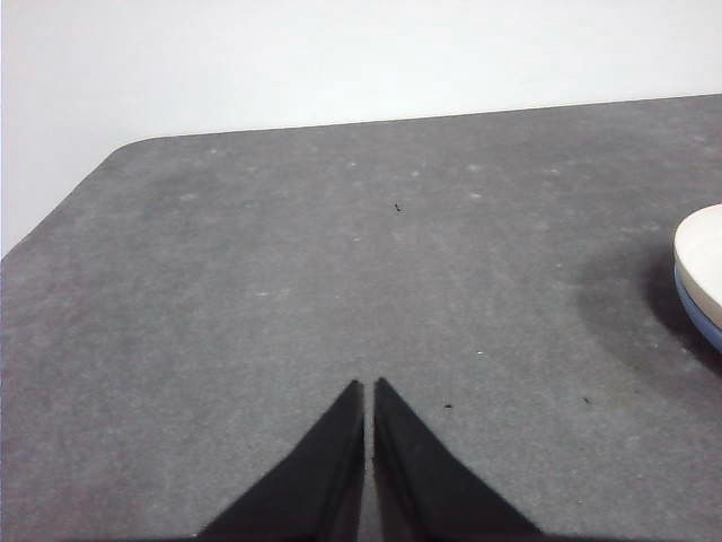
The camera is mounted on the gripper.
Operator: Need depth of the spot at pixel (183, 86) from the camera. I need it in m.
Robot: Looks like 0.667 metres.
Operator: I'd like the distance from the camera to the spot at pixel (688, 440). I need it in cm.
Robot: Close to 24.7 centimetres.
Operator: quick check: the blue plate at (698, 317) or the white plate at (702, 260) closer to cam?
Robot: The blue plate is the nearer one.
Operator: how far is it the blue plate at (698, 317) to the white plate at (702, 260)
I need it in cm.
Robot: Roughly 6.9 centimetres in a straight line.
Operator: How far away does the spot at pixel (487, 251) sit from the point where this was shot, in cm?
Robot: Its depth is about 40.6 centimetres.
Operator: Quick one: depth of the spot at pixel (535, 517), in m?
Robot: Its depth is about 0.219 metres.
